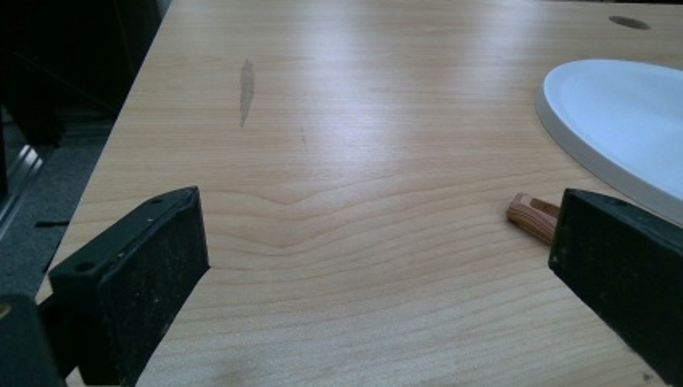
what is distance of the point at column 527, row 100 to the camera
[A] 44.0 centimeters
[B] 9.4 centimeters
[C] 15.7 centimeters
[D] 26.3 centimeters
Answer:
D
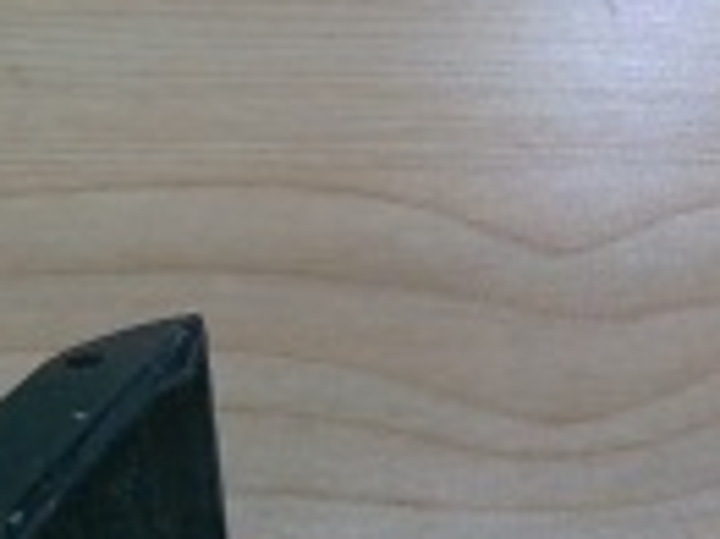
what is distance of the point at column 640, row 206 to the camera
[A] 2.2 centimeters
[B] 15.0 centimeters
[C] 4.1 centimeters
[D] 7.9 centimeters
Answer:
B
